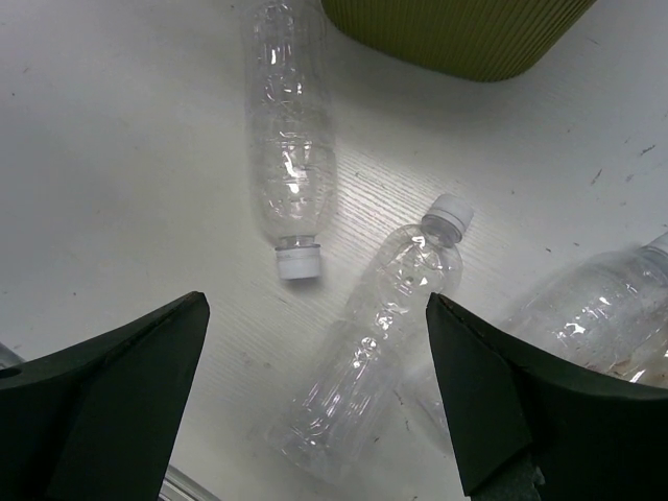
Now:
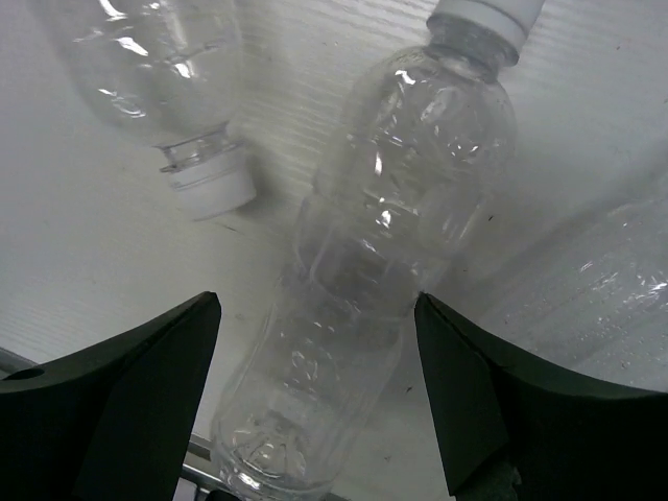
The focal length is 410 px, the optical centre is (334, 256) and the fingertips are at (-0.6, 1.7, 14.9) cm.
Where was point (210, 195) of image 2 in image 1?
[301, 266]
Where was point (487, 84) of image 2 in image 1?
[447, 248]
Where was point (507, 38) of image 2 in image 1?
[458, 228]
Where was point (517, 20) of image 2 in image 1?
[462, 222]
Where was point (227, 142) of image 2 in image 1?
[313, 243]
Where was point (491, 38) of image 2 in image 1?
[451, 227]
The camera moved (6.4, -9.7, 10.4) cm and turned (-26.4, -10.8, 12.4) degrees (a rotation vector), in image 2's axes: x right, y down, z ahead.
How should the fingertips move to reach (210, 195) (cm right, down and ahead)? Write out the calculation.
Same point in image 1: (301, 266)
Lens distortion: small
Corrected for the turn = (301, 266) rotated by (26.4, 10.8, -12.4) degrees = (361, 65)
Parallax in x = 361 - 210 = 151 px
Pixels from centre = 361 - 334 = 27 px
Depth = (focal length × move right - pixels from centre × move ahead) / parallax = (410 × 6.4 - 27 × 10.4) / 151 = (2624 - 280.8) / 151 = 2343.2 / 151 = 15.5 cm
Right of the camera = (x - centre x) × depth / focal length = (210 - 334) × 15.5 / 410 = -4.7 cm
Down from the camera = (y - centre y) × depth / focal length = (195 - 256) × 15.5 / 410 = -2.3 cm
Offset = (right, down, depth) - fingertips = (-4.7, -2.3, 15.5) - (-0.6, 1.7, 14.9) = (-4.1, -4.0, 0.6) cm
If I closed now, would that point be between the fingertips? no
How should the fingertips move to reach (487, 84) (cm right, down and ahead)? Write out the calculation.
Same point in image 1: (447, 248)
Lens distortion: small
Corrected for the turn = (447, 248) rotated by (26.4, 10.8, -12.4) degrees = (532, -8)
Parallax in y = -8 - 84 = -92 px
Pixels from centre = -8 - 256 = -264 px
Depth = (focal length × move down - pixels from centre × move ahead) / parallax = (410 × (-9.7) - (-264) × 10.4) / (-92) = (-3977 - (-2745.6)) / (-92) = -1231.4 / (-92) = 13.4 cm
Right of the camera = (x - centre x) × depth / focal length = (487 - 334) × 13.4 / 410 = 5.0 cm
Down from the camera = (y - centre y) × depth / focal length = (84 - 256) × 13.4 / 410 = -5.6 cm
Offset = (right, down, depth) - fingertips = (5.0, -5.6, 13.4) - (-0.6, 1.7, 14.9) = (5.6, -7.3, -1.5) cm
If I closed now, would that point be between the fingertips? no
